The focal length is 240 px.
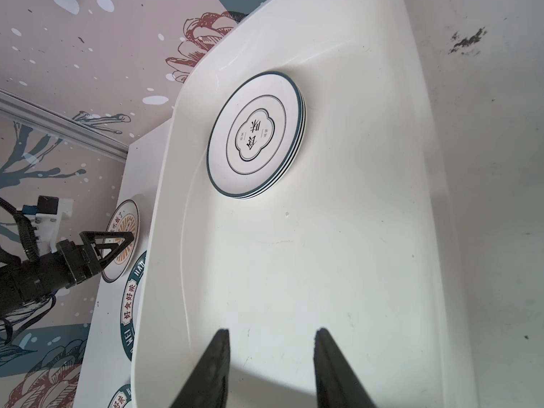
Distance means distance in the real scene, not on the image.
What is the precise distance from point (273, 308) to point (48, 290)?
0.35 meters

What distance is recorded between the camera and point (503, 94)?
206 millimetres

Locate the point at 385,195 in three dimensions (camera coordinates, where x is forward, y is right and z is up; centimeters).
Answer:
(24.3, 11.4, 0.8)

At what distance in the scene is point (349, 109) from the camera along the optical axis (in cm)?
29.1

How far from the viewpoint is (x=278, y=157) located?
31.4 cm

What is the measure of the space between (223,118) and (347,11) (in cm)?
22.0

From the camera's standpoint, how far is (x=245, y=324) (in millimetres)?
306

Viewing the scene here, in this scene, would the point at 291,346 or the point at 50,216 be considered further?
the point at 50,216

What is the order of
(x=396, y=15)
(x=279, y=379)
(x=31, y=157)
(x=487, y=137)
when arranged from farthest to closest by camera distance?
(x=31, y=157) > (x=279, y=379) > (x=487, y=137) > (x=396, y=15)

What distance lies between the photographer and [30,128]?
1.961ft

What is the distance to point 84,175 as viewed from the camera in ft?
2.22

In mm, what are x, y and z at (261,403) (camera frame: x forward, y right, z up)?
(267, -11, -204)

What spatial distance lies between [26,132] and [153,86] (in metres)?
0.36

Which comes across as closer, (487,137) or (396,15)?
(396,15)

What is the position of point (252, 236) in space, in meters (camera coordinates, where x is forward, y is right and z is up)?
(0.333, -0.026, -0.041)

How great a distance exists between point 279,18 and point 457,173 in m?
0.27

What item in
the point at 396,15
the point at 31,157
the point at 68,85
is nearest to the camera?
the point at 396,15

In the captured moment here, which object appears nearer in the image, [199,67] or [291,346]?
[291,346]

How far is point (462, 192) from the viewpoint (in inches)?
8.12

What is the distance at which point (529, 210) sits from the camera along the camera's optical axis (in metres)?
0.18

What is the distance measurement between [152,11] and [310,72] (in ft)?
0.91

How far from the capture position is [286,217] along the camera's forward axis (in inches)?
12.11

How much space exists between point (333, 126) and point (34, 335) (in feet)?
2.52
